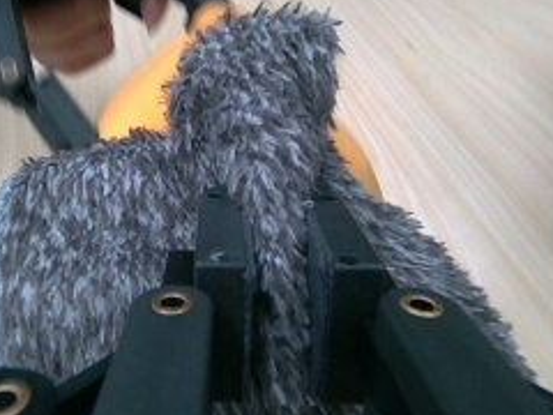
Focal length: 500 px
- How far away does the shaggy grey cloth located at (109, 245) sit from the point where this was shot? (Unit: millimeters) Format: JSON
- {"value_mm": 89}
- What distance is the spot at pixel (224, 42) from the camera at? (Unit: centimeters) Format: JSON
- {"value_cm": 10.6}
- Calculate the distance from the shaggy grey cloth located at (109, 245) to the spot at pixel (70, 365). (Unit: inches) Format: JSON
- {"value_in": 0.8}
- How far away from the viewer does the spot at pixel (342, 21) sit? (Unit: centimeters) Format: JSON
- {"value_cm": 42.3}
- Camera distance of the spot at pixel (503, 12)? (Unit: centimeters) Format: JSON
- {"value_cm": 44.3}
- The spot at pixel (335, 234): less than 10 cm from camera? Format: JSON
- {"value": true}
